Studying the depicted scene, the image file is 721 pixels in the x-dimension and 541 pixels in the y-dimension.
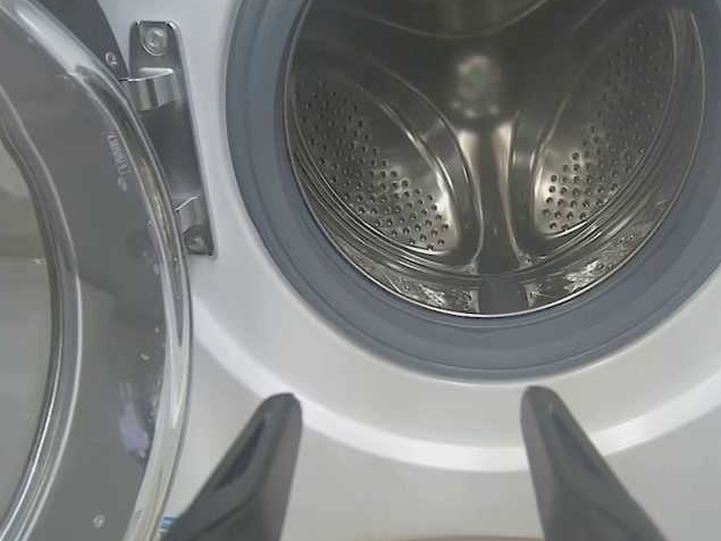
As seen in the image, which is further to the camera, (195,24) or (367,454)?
(367,454)

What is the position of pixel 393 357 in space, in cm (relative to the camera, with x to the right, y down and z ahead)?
(2.4, 6.3, 40.5)

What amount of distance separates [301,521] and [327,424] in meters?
0.11

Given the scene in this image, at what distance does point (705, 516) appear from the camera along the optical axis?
414 millimetres

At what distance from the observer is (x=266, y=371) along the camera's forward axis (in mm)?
413

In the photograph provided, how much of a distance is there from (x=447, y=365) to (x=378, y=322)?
0.06 m

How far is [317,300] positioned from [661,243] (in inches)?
9.05

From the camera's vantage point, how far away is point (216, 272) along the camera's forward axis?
0.38m

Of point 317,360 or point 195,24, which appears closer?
point 195,24

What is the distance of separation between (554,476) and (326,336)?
32.0 cm

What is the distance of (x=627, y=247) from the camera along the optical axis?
36.7 cm

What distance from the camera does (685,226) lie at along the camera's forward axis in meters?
0.34

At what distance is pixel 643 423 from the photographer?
1.284 feet

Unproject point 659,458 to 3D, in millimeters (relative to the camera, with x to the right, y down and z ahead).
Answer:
(224, 142, 394)

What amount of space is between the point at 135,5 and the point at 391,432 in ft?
1.06

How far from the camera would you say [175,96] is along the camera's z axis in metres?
0.32

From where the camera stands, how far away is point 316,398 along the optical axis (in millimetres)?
424

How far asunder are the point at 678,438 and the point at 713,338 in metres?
0.08

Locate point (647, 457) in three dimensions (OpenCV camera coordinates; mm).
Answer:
(216, 141, 395)

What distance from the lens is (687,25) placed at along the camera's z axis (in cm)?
30.7
